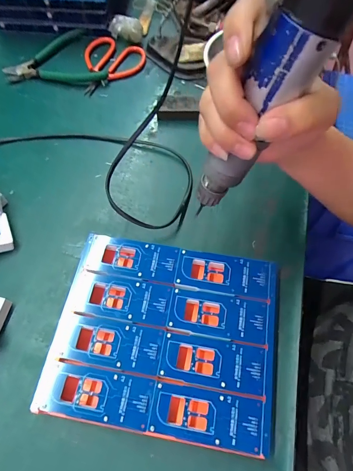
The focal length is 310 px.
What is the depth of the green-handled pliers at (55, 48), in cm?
46.2
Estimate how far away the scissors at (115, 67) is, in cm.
45.5
